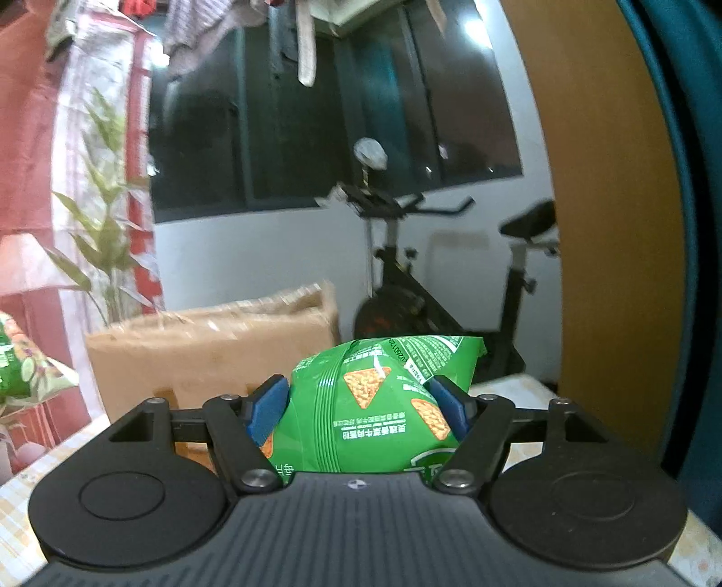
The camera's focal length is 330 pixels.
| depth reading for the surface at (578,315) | 62.6 cm |
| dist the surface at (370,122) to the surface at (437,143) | 54.9 cm |
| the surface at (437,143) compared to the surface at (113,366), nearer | the surface at (113,366) |
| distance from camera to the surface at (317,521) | 4.5 cm |
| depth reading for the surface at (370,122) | 188.8 cm |
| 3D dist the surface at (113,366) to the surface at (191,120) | 147.1 cm |
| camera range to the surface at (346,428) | 10.1 cm |
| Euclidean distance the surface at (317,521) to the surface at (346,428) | 5.6 cm |
